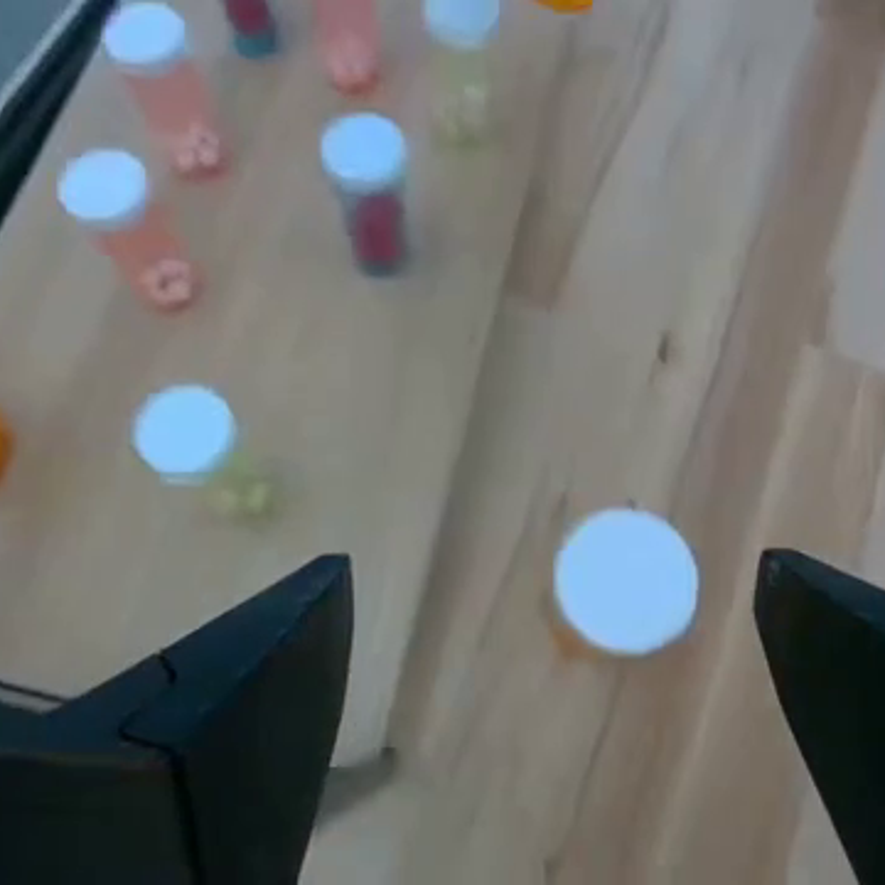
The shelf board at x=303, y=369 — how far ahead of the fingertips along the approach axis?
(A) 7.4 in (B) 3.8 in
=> A
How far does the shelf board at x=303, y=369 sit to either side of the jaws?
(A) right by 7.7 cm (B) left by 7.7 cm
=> B
